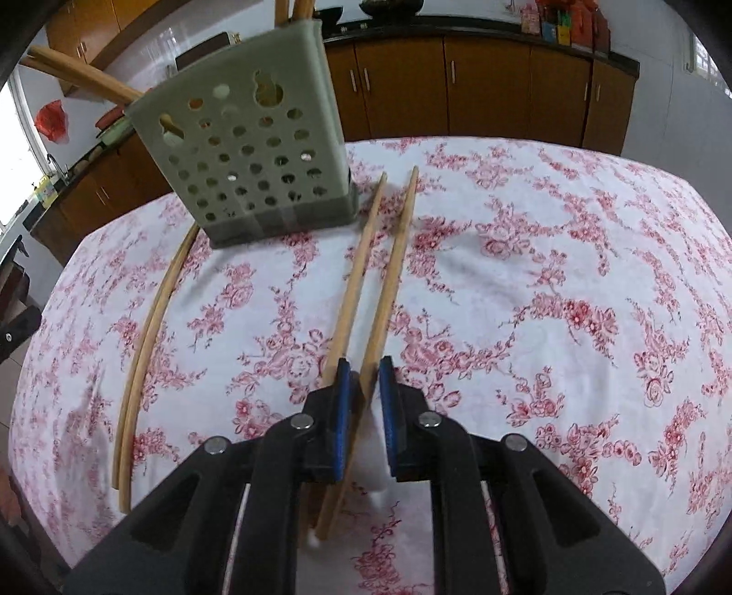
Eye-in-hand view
The distance from the camera to point column 373, row 476 is 0.103 m.
Measured from the camera, the closer of point column 162, row 446 and point column 425, row 186 is point column 162, row 446.
As far as I can tell, point column 230, row 271 is 0.191 m from the camera.
Between point column 427, row 270 and point column 301, row 408, the one more in the foreground is point column 301, row 408.
The distance between the lens and point column 308, row 143 is 0.147 m.
